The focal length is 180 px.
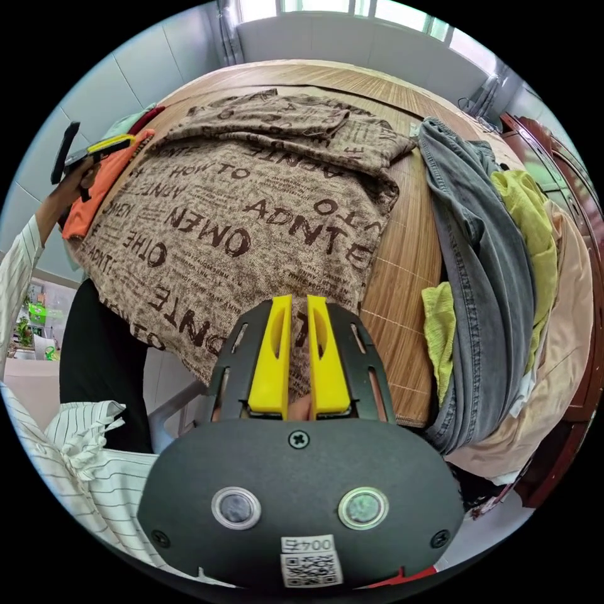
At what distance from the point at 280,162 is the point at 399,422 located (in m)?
0.371

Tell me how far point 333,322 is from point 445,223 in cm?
22.8

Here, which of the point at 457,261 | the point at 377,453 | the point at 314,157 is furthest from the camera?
the point at 314,157

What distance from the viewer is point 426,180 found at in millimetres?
207

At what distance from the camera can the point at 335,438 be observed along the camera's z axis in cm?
4.5

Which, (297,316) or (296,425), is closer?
(296,425)

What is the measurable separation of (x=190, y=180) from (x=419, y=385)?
1.385 ft

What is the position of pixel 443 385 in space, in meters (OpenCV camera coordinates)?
(0.159, 0.090, 0.151)

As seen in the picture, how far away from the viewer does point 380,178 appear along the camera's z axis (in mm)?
182

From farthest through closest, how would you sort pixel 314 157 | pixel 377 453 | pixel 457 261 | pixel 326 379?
pixel 314 157, pixel 457 261, pixel 326 379, pixel 377 453

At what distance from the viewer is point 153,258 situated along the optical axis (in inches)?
6.93

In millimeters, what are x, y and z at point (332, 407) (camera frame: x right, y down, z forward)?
(11, 38, 59)

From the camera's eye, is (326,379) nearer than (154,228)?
Yes

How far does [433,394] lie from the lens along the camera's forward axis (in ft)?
0.529

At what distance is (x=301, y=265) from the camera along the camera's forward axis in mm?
178

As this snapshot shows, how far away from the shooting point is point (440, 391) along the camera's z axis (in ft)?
0.501

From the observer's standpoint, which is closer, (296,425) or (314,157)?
(296,425)

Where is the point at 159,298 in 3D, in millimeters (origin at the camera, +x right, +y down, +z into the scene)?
(-175, -11, 171)

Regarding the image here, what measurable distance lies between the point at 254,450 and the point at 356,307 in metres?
0.149

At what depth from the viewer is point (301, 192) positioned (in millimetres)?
191

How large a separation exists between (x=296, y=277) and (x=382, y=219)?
12.7 centimetres

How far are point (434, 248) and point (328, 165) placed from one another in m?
0.187

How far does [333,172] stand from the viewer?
19.8 cm
